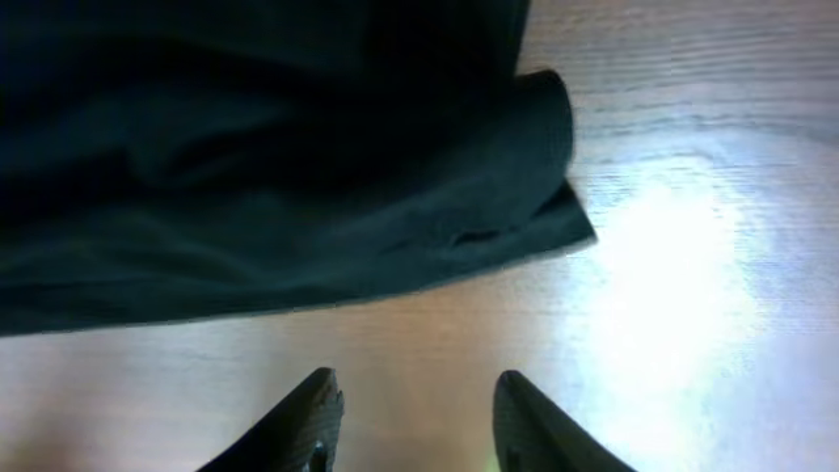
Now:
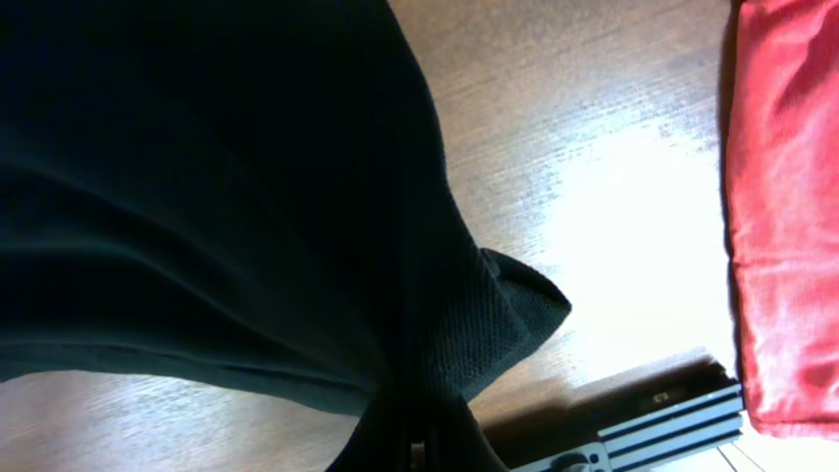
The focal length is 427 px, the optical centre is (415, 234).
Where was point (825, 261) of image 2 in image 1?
out of view
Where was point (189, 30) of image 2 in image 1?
[425, 191]
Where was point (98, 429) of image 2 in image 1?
[179, 427]
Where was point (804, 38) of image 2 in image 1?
out of view
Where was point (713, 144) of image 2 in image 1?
out of view
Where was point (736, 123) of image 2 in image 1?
out of view
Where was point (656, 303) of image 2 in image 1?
out of view
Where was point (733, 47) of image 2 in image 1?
out of view
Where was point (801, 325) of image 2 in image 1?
out of view
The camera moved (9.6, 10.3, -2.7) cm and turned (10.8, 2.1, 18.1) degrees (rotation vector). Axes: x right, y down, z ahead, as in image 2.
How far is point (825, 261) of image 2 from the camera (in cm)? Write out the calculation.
Same point in image 1: out of view, so can't triangulate
Depth ~ 25.0 cm
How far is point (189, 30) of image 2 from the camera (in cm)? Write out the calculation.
Same point in image 1: (425, 191)
Lens distortion: small
Corrected for the turn = (425, 191) rotated by (-10.8, -2.1, -18.1) degrees = (408, 272)
Parallax in y = 272 - 30 = 242 px
Pixels from centre = 272 - 234 = 38 px
Depth = (focal length * move down - pixels from centre * move ahead) / parallax = (427 * 10.3 - 38 * (-2.7)) / 242 = (4398.1 - (-102.6)) / 242 = 4500.7 / 242 = 18.6 cm
